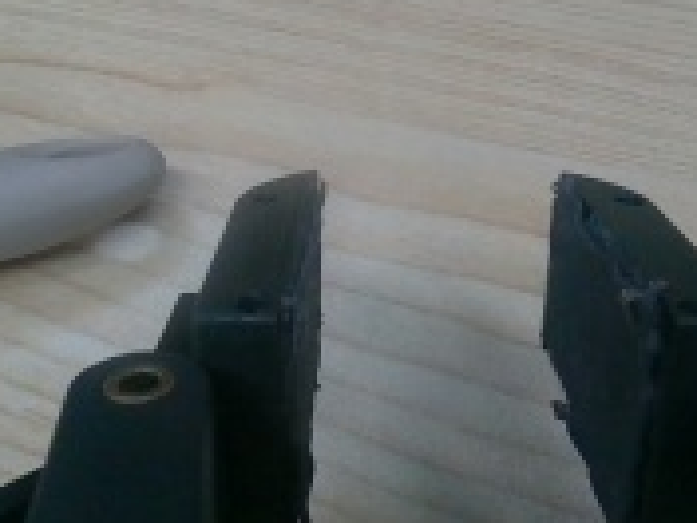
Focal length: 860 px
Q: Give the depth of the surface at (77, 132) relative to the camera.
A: 172 mm
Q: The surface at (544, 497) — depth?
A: 129 mm
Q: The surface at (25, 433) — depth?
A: 138 mm
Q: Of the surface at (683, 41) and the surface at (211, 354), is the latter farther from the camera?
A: no
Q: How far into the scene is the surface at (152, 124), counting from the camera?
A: 172 mm
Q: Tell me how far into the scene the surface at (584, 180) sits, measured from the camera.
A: 102 mm
